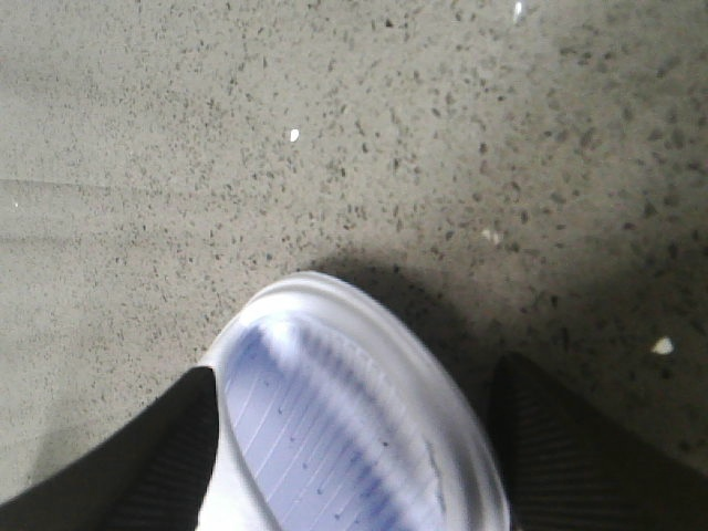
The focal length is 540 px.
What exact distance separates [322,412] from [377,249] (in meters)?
0.047

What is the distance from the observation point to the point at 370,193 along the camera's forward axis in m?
0.156

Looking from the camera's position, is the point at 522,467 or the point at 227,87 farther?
the point at 227,87

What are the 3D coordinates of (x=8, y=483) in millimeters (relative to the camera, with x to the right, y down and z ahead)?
(-253, 166, 393)

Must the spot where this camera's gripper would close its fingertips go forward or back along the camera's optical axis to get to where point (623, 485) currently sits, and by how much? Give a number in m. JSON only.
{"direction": "back", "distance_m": 0.048}

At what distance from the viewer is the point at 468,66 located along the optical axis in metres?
0.133

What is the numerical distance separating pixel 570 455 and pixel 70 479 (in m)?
0.070

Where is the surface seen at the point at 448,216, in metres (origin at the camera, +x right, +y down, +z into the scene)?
(0.023, -0.010, 0.138)

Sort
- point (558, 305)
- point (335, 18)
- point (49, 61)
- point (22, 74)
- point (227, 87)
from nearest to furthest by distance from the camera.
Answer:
point (558, 305) → point (335, 18) → point (227, 87) → point (49, 61) → point (22, 74)

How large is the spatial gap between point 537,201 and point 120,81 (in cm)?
21.4

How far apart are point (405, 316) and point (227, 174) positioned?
94 mm

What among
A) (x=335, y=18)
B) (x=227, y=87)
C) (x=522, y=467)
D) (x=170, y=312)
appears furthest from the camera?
(x=170, y=312)

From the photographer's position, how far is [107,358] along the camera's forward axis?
0.276m

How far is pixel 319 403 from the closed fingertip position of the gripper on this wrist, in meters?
0.030

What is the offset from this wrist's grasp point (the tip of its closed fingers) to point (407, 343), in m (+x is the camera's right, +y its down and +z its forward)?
(0.010, -0.012, 0.004)

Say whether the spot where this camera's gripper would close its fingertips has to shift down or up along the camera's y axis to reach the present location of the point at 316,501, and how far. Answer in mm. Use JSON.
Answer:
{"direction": "down", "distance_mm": 30}

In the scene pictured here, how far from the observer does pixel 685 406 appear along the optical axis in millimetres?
104

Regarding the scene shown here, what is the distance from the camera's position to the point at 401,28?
0.482ft

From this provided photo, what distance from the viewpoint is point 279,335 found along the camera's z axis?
5.93 inches

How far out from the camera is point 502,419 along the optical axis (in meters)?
0.110

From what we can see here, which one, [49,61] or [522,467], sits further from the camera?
[49,61]

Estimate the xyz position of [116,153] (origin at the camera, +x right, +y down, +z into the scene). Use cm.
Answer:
(-11.6, -4.8, 26.1)

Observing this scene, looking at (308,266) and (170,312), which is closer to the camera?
(308,266)

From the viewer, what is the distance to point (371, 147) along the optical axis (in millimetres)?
155

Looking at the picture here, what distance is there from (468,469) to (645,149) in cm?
7.3

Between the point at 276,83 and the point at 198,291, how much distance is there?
0.290ft

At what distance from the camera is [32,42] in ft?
1.087
